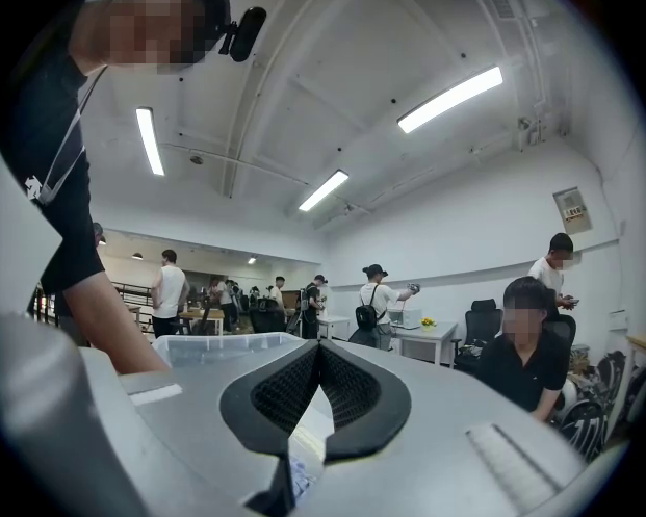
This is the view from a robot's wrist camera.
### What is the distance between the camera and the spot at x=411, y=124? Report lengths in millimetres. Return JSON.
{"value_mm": 1141}

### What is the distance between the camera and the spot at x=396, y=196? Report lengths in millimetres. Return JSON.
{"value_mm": 2810}

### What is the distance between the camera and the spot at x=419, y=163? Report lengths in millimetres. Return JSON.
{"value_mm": 2082}

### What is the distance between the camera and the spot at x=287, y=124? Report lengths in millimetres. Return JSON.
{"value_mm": 1769}

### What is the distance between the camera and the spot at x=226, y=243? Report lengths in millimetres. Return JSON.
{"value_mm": 3097}

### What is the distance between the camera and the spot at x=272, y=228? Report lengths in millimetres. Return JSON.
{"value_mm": 3732}

